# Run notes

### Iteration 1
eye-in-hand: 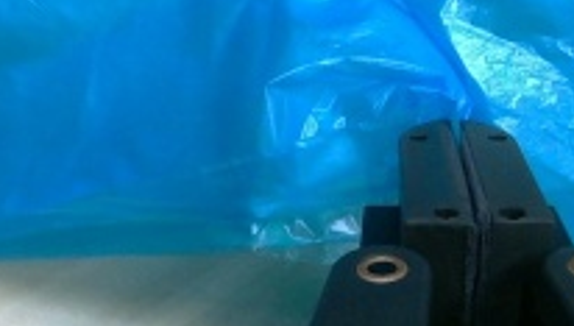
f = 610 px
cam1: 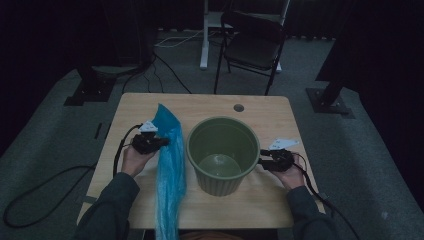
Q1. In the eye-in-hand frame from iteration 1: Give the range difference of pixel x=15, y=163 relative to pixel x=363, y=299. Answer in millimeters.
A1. Roughly 119 millimeters farther from the camera.

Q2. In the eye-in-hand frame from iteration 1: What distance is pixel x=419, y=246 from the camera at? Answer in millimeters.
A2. The camera is 79 millimeters from pixel x=419, y=246.


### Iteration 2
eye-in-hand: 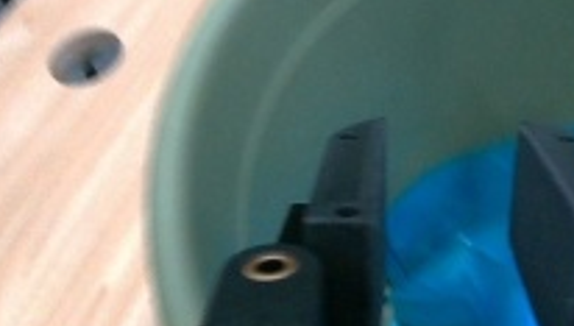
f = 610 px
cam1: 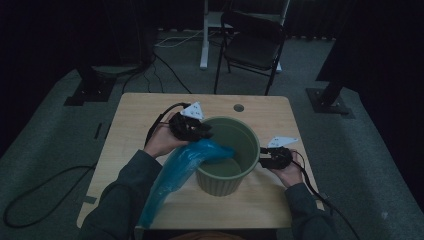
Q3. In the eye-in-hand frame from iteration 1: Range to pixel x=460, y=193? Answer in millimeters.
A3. It's 84 millimeters away.

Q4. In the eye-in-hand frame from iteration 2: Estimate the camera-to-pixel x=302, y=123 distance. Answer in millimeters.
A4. Approximately 183 millimeters.

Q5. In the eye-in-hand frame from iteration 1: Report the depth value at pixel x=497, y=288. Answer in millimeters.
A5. Around 78 millimeters.

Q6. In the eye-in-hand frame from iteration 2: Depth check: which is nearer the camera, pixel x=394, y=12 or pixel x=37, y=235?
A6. Looks like pixel x=394, y=12.

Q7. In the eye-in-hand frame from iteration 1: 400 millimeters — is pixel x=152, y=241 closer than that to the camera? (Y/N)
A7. Y.

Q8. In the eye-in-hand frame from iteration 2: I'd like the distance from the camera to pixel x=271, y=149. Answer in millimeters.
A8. 171 millimeters or so.

